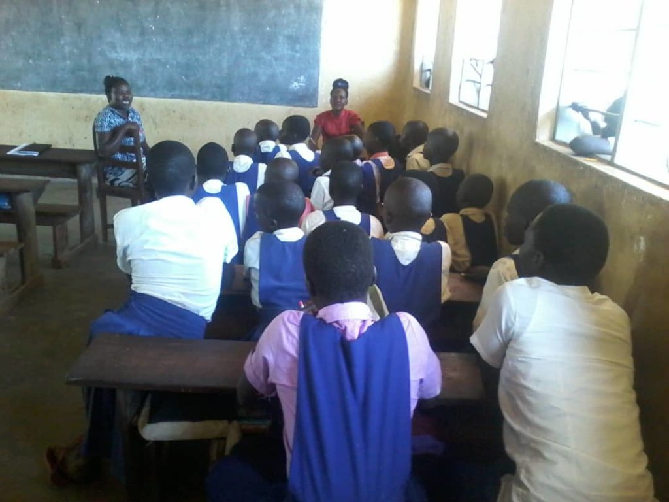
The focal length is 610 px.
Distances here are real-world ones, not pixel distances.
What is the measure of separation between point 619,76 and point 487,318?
5.34ft

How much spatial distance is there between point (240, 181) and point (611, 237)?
7.23 feet

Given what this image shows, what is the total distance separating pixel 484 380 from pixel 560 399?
37 centimetres

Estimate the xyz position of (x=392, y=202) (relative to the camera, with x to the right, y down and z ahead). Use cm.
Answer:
(22, -18, 232)

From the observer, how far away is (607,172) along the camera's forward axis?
6.84ft

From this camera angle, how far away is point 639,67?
2.11 meters

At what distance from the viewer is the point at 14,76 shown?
625 cm

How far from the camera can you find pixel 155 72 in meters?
6.25

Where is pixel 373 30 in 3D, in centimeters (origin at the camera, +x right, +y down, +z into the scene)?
(40, -227, 630)

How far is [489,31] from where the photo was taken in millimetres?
4316

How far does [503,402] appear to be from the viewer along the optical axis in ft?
4.75

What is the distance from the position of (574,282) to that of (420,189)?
909 mm

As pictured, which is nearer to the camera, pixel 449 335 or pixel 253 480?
pixel 253 480

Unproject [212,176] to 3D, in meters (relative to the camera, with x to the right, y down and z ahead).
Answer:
(-0.63, -0.39, 3.19)

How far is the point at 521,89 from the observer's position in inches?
119

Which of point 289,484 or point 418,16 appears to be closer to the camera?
point 289,484

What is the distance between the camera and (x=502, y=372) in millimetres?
1460

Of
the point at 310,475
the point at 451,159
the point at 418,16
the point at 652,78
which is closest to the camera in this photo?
the point at 310,475

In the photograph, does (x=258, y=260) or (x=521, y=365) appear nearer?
(x=521, y=365)

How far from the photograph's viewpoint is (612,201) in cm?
201

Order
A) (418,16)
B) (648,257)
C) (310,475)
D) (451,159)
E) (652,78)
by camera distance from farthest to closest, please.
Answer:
1. (418,16)
2. (451,159)
3. (652,78)
4. (648,257)
5. (310,475)

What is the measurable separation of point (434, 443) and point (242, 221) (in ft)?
5.77

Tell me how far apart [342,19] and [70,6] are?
8.83ft
